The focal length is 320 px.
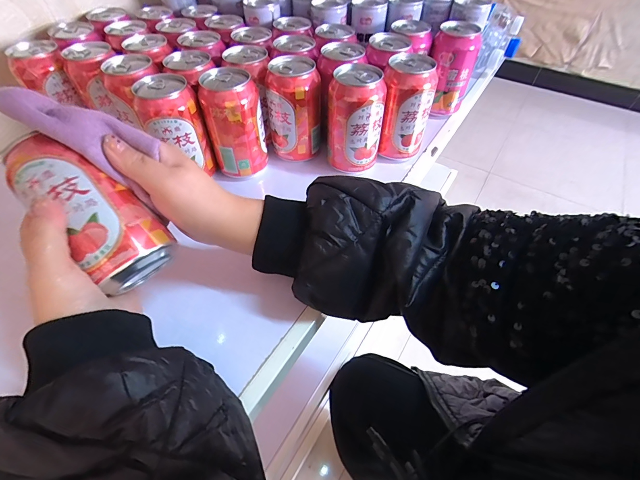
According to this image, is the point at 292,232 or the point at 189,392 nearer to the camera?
the point at 189,392

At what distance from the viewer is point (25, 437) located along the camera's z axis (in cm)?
14.5

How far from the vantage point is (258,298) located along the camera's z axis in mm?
294

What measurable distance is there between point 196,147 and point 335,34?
25.3 cm

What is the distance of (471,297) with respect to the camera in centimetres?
22.9

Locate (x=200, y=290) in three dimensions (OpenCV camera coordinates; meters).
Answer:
(-0.113, 0.048, 0.300)

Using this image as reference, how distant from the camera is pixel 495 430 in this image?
9.38 inches

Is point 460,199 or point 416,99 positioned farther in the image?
point 460,199

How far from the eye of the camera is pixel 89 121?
20.6 cm

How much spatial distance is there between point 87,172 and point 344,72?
0.881 feet

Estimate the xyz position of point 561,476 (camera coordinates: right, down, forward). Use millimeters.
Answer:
(141, 138, 185)

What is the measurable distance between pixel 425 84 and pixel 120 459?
0.409 meters

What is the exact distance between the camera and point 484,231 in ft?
0.793

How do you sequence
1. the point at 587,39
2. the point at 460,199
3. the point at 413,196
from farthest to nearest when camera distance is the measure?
the point at 587,39 > the point at 460,199 > the point at 413,196

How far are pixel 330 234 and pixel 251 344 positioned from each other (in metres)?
0.120

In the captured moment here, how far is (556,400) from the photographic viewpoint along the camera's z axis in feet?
0.604

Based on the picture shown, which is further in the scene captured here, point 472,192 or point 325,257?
point 472,192

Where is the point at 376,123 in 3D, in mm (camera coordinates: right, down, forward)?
(64, -133, 361)

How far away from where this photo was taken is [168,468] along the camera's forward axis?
0.165 metres

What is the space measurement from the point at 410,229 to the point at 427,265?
0.115 ft

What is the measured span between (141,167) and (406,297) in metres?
0.214

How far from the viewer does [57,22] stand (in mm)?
429

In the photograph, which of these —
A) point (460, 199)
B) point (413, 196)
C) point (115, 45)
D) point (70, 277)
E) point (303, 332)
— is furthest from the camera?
point (460, 199)
